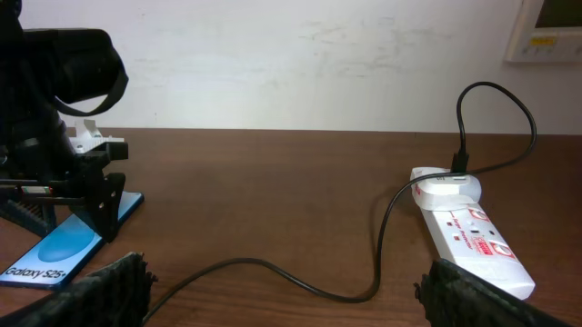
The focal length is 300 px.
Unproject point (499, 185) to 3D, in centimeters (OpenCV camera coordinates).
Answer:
(31.2, 3.4, 43.2)

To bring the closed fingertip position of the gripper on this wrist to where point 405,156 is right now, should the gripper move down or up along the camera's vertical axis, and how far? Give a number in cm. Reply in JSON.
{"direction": "up", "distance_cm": 4.5}

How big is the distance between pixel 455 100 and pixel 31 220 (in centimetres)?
69.3

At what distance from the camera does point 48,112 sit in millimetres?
262

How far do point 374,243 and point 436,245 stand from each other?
0.07 m

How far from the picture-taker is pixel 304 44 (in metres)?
0.55

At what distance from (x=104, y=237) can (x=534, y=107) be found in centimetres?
75.4

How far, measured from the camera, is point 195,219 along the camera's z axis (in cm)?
38.4

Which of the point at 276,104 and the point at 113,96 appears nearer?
the point at 113,96

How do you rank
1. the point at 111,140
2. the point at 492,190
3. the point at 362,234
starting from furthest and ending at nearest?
the point at 492,190 → the point at 111,140 → the point at 362,234

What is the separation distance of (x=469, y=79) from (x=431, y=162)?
0.20m

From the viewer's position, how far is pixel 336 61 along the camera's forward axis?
561mm

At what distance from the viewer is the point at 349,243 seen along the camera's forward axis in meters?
0.34

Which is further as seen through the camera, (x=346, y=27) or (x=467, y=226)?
(x=346, y=27)

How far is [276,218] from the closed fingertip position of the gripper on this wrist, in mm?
290

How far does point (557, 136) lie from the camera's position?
0.57 meters

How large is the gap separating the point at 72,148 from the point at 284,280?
25.1 cm

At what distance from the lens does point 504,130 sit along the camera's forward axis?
598 millimetres

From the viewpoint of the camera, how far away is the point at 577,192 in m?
0.41

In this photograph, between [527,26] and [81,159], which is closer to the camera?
[81,159]

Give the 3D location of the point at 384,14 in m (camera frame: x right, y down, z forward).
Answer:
(0.169, -0.262, 0.516)

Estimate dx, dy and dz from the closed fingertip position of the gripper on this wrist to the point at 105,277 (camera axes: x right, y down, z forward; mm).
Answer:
(-46, -6, -20)

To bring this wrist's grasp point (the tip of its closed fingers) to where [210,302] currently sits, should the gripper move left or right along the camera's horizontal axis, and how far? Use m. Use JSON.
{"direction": "left", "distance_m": 0.073}

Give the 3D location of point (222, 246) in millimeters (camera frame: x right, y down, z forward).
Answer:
(-76, 97, 340)

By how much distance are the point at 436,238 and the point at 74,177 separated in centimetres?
37.7

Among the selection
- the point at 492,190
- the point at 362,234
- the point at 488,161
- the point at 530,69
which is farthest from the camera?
the point at 530,69

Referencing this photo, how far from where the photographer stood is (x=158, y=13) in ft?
1.80
